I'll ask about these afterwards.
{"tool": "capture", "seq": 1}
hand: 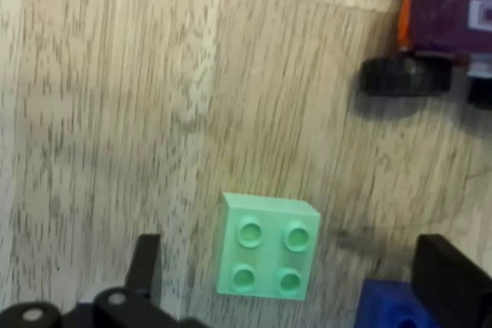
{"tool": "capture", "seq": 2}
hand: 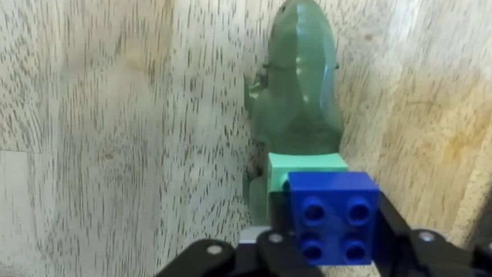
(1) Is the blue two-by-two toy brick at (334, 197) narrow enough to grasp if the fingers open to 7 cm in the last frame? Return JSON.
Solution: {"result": true}
